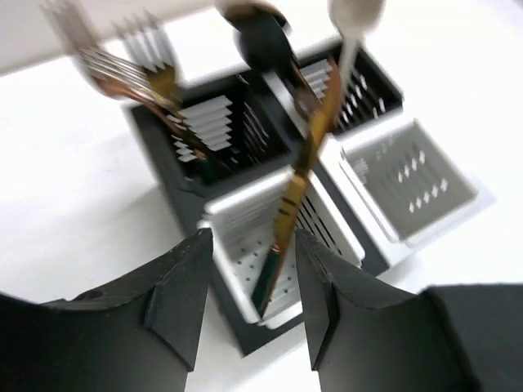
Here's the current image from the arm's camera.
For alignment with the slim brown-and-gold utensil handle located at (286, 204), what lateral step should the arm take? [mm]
For the slim brown-and-gold utensil handle located at (286, 204): 22mm to the right.
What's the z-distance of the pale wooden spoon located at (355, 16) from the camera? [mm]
The depth is 268mm.
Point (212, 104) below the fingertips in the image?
No.
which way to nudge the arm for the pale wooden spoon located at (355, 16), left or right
Easy: right.
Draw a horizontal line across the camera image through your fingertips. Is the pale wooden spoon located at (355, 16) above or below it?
The pale wooden spoon located at (355, 16) appears above the fingertips in the camera image.
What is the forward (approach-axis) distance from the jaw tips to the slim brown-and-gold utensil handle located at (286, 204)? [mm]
The slim brown-and-gold utensil handle located at (286, 204) is 60mm ahead.
